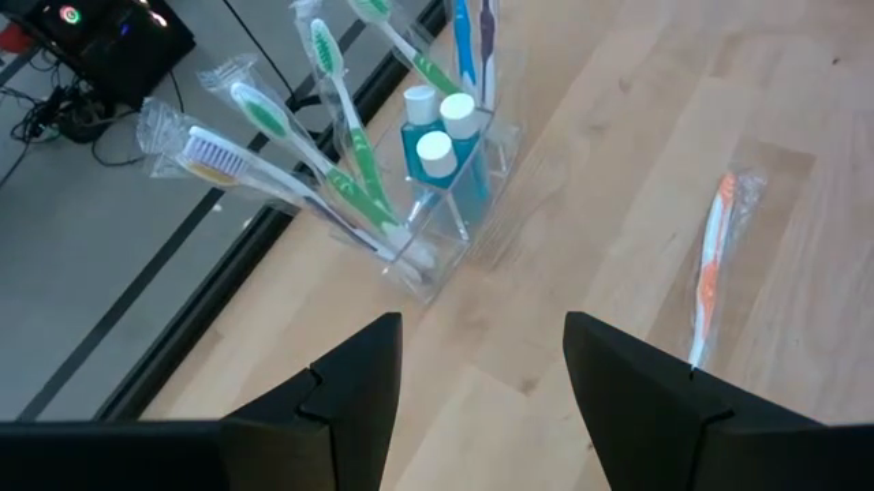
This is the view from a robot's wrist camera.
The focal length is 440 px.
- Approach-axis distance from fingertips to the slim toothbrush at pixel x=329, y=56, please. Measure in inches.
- Close to 7.2 in.
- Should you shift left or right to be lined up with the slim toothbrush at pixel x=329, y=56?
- That's left.
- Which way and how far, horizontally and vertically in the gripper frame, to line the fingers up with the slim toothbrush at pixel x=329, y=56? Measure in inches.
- It's 3.0 in to the left and 2.9 in up in the gripper's frame.
